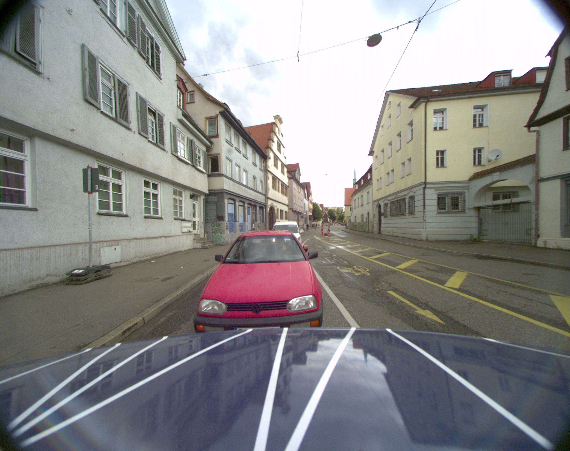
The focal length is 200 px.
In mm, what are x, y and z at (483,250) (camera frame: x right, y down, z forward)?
(10929, 1260, 11076)

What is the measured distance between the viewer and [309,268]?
349 cm

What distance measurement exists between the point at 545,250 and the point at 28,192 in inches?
781

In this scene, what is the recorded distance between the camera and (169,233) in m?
9.77

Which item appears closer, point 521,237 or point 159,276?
point 159,276

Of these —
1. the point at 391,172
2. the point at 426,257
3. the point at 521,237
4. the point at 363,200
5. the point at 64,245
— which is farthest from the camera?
the point at 363,200

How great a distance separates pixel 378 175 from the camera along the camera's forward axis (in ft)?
82.3

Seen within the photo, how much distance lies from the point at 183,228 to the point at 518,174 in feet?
63.4

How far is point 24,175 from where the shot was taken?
14.8 ft

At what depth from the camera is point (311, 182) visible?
62.5 m

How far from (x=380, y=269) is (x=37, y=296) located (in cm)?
934

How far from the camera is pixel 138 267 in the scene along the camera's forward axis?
24.3ft

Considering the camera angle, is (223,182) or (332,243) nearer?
(223,182)

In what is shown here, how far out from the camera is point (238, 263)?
177 inches

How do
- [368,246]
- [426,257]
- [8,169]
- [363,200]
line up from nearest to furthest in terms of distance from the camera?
[8,169] → [426,257] → [368,246] → [363,200]

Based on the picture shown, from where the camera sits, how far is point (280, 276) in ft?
9.95

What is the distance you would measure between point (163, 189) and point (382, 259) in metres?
10.5

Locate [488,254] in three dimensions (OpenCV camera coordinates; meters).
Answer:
(10.00, 1.32, 9.89)

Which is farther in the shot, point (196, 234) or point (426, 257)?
point (196, 234)

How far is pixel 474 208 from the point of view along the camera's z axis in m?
14.7

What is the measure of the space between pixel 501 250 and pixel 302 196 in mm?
37119

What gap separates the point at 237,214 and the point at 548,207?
18198 mm

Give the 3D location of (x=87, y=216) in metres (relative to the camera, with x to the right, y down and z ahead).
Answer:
(-5.78, -0.34, 5.83)
